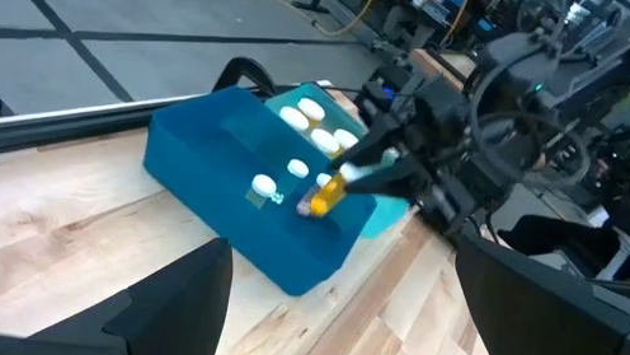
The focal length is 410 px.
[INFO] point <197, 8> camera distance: 303.5 cm
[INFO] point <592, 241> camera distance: 186.6 cm
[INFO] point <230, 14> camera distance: 329.0 cm
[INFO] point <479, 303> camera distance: 9.5 cm
